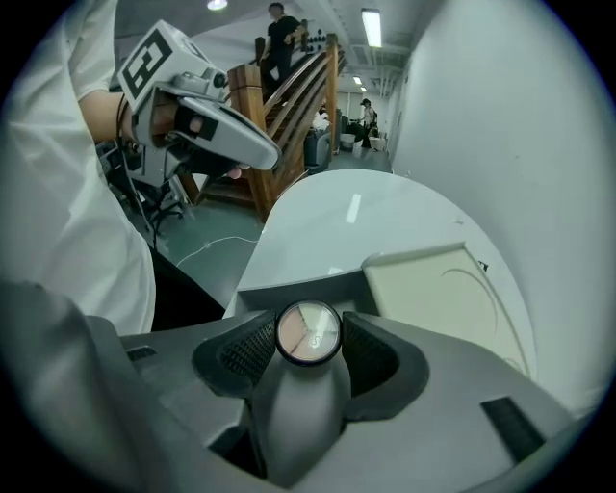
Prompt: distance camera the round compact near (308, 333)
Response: 0.089 m

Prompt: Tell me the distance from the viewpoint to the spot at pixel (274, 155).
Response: 0.123 m

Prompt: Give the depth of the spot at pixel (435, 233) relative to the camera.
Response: 0.252 m

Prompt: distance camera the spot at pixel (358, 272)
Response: 0.130 m

